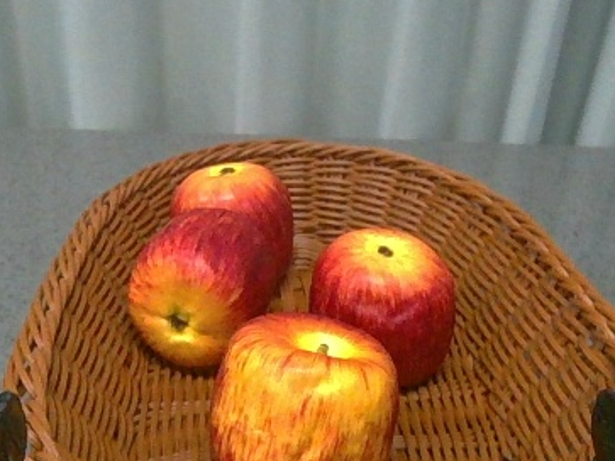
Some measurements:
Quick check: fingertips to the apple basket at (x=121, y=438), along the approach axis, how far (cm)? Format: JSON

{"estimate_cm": 12.7}

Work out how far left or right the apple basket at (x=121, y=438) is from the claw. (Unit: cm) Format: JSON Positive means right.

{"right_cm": -5.6}

